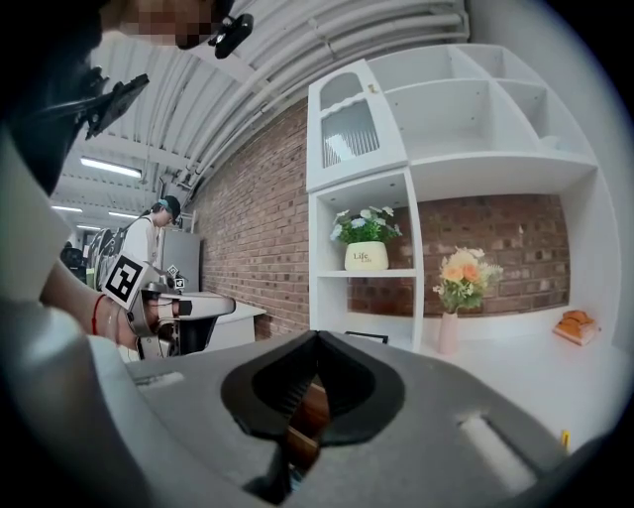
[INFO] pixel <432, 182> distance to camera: 345 millimeters
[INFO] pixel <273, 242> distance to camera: 987 millimeters
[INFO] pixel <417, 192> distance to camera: 421 millimeters
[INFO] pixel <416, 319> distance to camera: 265 millimeters
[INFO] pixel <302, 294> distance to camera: 831 millimeters
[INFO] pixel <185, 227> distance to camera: 2212 millimeters
